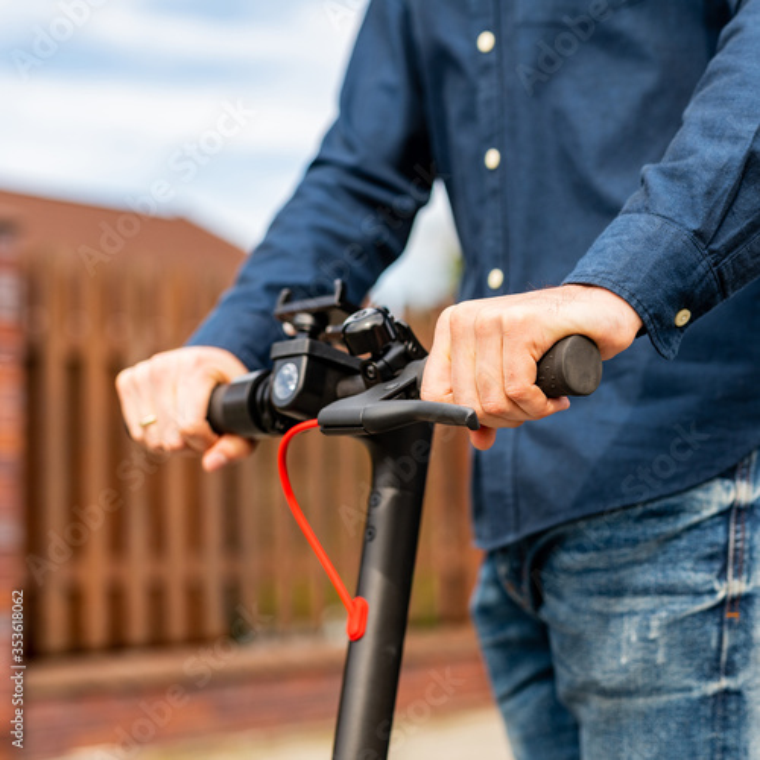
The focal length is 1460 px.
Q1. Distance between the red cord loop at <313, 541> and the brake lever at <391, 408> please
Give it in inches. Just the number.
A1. 8.1

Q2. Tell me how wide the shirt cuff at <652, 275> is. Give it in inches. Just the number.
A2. 2.9

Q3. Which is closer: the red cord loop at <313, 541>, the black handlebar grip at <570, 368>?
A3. black handlebar grip

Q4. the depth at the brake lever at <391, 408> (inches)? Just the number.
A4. 45.1

